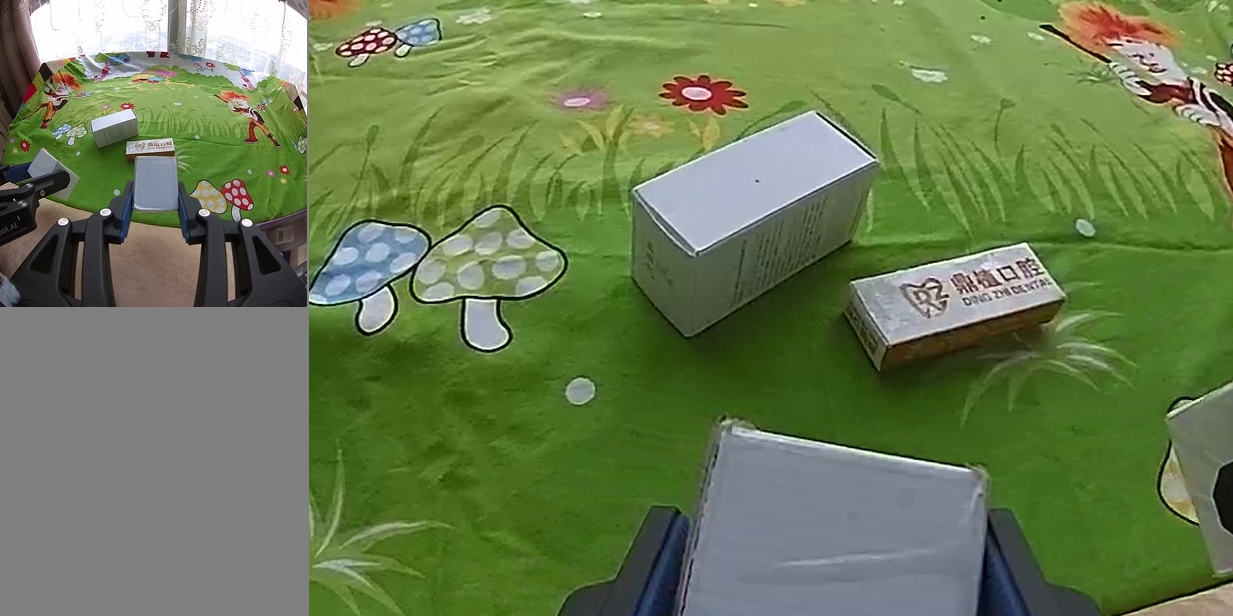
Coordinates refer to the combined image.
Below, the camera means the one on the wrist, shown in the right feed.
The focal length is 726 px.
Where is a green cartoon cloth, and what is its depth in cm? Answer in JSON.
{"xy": [958, 88], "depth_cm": 37.4}
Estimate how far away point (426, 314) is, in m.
0.221
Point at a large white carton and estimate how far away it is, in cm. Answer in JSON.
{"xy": [746, 234], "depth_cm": 22.2}
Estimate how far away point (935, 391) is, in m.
0.247
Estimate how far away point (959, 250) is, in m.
0.292
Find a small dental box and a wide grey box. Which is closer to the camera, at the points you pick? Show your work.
Small dental box: at (958, 305), depth ≈ 25.0 cm
Wide grey box: at (835, 557), depth ≈ 10.0 cm
Comparison: 10.0 < 25.0
Closer to the camera: wide grey box
